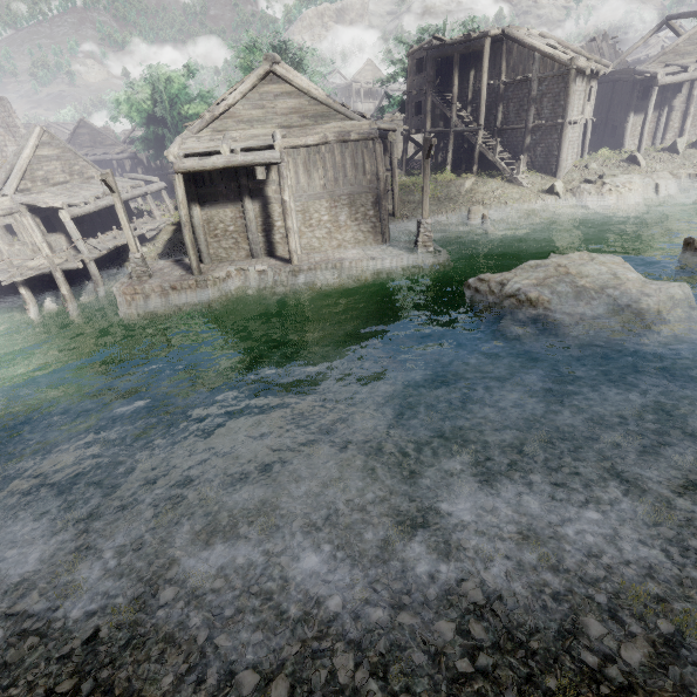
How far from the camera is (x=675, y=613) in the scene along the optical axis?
15.1 feet

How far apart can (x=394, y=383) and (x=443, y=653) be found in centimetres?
678

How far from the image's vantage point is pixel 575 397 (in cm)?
933

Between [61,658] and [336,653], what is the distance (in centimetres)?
366

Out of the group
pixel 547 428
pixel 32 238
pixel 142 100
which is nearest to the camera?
pixel 547 428

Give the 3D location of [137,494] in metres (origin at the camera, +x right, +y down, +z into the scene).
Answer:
(-4.47, 3.09, 7.97)

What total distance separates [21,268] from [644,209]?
34.0 metres

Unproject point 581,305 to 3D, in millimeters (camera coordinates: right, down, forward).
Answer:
(7216, -1354, 11630)

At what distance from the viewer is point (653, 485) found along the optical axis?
657 cm

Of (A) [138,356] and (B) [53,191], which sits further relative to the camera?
(B) [53,191]

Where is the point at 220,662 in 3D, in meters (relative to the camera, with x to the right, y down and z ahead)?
(-1.58, 3.87, 4.71)

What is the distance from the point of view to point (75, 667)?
4.85m

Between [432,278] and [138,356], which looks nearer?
[138,356]

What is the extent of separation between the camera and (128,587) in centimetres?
589

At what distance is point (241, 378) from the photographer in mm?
12005

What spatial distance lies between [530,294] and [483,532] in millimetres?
8165

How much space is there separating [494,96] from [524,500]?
30.9 metres

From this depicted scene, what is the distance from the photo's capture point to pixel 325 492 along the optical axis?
735 cm

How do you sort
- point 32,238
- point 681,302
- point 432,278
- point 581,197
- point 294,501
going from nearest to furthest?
1. point 294,501
2. point 681,302
3. point 432,278
4. point 32,238
5. point 581,197

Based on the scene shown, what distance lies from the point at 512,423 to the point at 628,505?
8.94ft

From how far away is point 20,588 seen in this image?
615 cm

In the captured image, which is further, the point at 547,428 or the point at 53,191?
the point at 53,191

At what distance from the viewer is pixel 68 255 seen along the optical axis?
732 inches
